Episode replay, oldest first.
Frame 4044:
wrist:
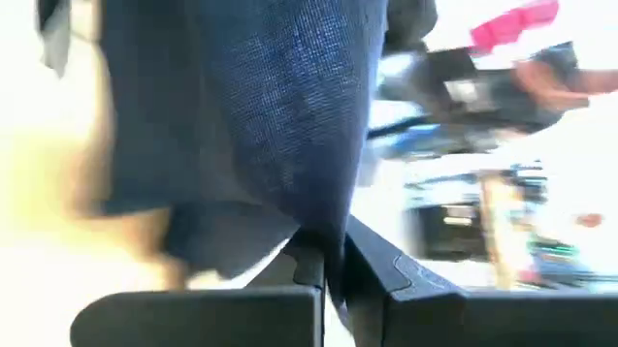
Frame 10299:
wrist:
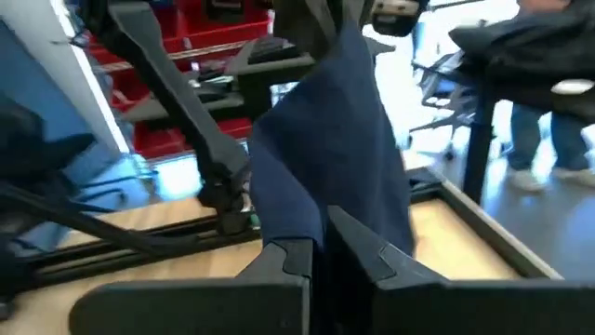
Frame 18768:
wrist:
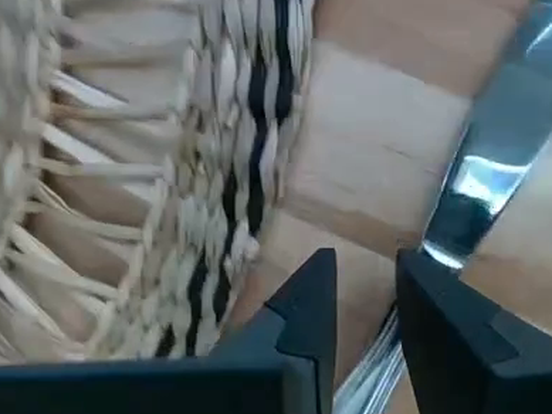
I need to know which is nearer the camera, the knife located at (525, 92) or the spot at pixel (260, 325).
The spot at pixel (260, 325).
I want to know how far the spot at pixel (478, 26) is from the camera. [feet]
0.3 ft.
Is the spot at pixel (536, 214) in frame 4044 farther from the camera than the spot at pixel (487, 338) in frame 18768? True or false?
True.
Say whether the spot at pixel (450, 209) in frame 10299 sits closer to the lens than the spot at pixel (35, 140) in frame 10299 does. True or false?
True.
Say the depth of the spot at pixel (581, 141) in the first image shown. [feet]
7.9 ft.
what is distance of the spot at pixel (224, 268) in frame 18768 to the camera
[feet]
0.4 ft.
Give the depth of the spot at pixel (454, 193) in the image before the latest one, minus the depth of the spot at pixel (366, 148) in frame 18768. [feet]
1.3 ft.
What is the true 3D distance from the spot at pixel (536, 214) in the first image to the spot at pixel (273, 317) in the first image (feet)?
9.8 ft.
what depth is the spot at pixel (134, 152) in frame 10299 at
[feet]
6.8 ft.
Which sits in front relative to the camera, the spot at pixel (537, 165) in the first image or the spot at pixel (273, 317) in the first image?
The spot at pixel (273, 317) in the first image.
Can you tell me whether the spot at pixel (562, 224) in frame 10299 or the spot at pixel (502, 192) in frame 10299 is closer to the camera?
The spot at pixel (562, 224) in frame 10299.
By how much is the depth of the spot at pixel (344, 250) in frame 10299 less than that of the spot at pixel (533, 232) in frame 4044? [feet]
7.6 ft.
